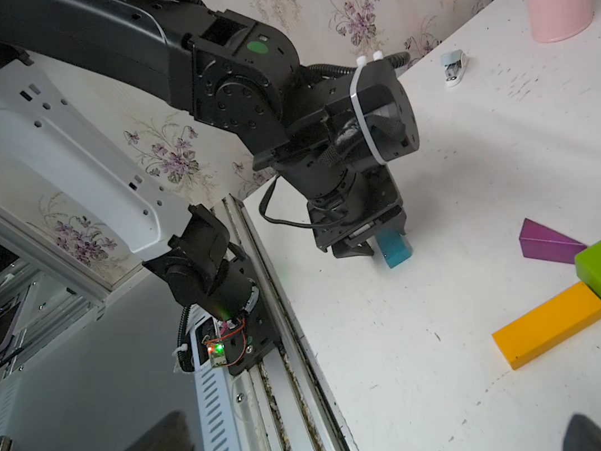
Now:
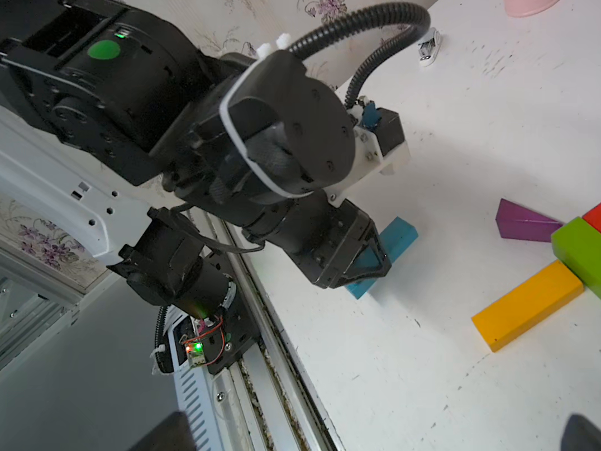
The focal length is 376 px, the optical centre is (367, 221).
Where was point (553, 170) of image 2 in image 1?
[578, 193]
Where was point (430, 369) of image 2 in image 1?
[449, 383]
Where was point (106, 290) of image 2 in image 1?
[132, 288]
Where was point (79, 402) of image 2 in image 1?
[101, 395]
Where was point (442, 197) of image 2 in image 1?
[464, 214]
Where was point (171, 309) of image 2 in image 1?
[195, 310]
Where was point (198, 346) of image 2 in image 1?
[220, 347]
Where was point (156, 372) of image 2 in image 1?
[178, 370]
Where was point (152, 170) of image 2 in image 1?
moved
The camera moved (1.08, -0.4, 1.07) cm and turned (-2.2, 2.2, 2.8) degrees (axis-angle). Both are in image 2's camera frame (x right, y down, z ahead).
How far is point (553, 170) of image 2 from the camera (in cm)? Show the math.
In image 1: (578, 193)
Lens distortion: small
Without the rotation = (578, 193) rotated by (2.2, -2.2, -2.8) degrees = (558, 169)
Shift in x = 558 - 553 = 5 px, too small to triangulate
Estimated depth ≈ 40.3 cm
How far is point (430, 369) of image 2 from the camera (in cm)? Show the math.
In image 1: (449, 383)
Lens distortion: small, but non-square pixels can throw off triangulation
Estimated depth ≈ 33.5 cm
